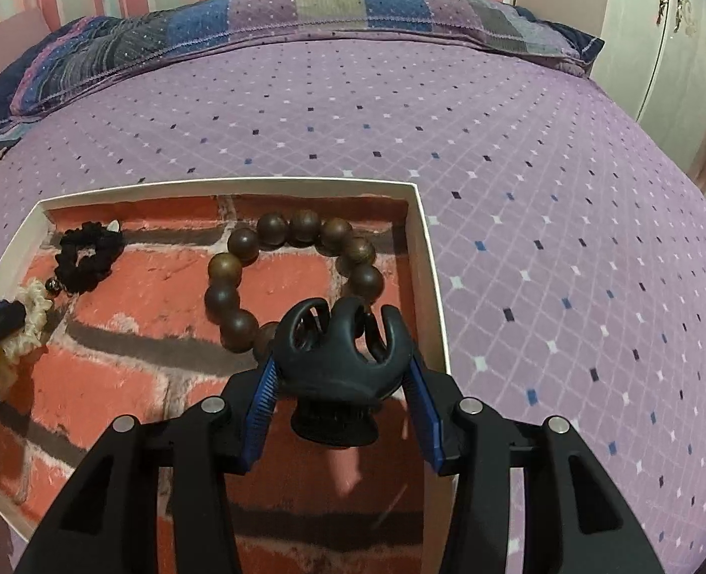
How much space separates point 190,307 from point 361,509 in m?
0.135

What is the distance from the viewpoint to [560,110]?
0.377m

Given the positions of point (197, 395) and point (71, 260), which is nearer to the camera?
point (197, 395)

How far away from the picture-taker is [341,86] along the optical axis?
33.7 centimetres

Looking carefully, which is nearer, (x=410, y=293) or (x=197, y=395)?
(x=197, y=395)

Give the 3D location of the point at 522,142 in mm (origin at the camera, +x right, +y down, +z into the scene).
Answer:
(192, -157, 281)

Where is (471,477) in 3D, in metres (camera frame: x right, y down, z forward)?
(0.025, 0.040, 0.053)

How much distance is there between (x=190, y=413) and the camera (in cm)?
6.8

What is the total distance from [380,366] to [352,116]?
275mm

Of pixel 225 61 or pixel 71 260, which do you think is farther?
pixel 225 61

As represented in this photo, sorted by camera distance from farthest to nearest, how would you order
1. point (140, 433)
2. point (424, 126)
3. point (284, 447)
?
point (424, 126) > point (284, 447) > point (140, 433)

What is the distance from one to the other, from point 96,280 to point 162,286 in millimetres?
60

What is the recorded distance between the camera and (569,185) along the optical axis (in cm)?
24.5

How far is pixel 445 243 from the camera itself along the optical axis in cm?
19.2

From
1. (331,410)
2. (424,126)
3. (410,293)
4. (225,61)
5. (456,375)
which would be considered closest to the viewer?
(331,410)

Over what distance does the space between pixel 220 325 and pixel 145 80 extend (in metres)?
0.655

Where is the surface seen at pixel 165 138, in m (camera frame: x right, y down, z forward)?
(-0.201, -0.158, 0.261)

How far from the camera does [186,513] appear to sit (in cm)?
4.0

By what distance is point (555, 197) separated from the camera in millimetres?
230

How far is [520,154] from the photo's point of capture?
0.873 feet

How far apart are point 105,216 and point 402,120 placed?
29.0 cm

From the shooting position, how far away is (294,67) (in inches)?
15.76

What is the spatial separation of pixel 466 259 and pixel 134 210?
235 mm
